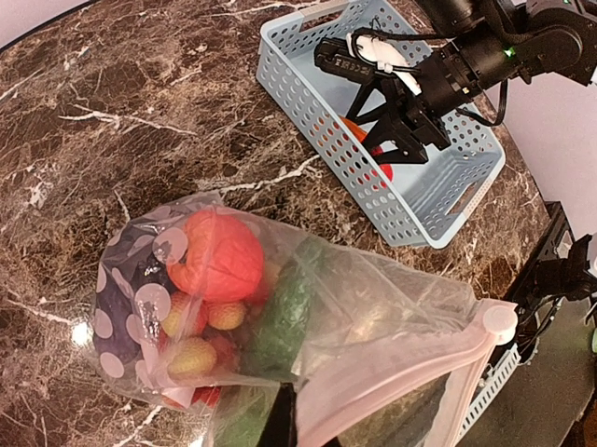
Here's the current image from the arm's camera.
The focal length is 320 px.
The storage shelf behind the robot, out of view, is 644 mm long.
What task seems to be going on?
Moving produce between a basket and a bag
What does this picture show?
A black robot hand reaches into a plastic basket on a brown marbled surface, next to a clear polka-dot bag holding what look like toy fruits and vegetables.
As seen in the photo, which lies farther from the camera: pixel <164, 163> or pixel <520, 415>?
Pixel <520, 415>.
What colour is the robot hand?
Mostly black
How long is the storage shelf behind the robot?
The storage shelf is 644 mm long.
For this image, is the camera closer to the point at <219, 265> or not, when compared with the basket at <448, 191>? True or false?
True.
